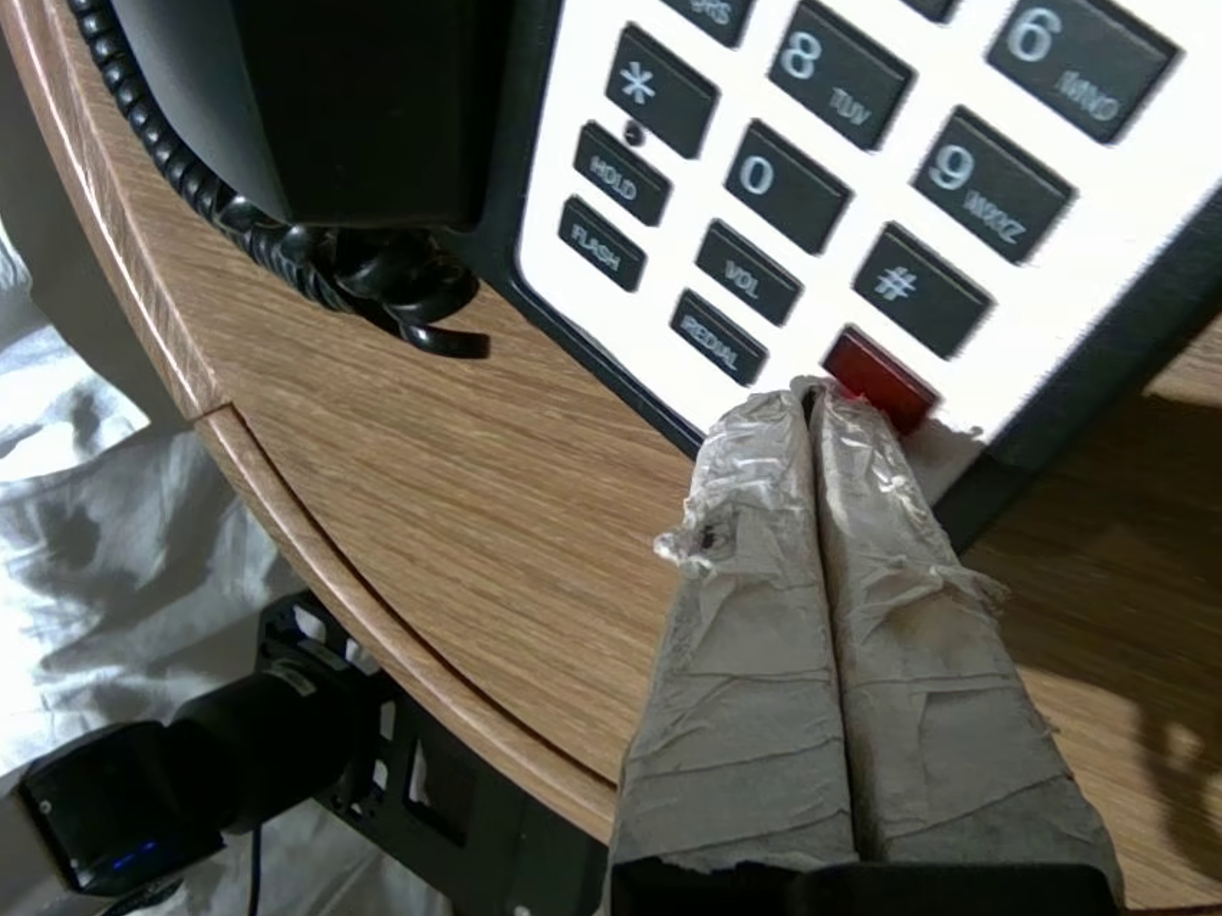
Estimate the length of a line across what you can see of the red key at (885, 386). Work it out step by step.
Real size ≈ 1.4 cm
Endpoints: (834, 344), (926, 420)
Size in the image = √((926 - 834)² + (420 - 344)²) = 119 px
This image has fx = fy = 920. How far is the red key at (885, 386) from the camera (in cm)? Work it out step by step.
Distance = focal length · real size / size in the image = 920 · 1.4 / 119 = 10.8 cm
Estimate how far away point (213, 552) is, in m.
0.667
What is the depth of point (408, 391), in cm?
22.0
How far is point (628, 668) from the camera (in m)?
0.219
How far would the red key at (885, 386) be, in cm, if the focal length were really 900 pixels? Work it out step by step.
Distance = focal length · real size / size in the image = 900 · 1.4 / 119 = 10.6 cm
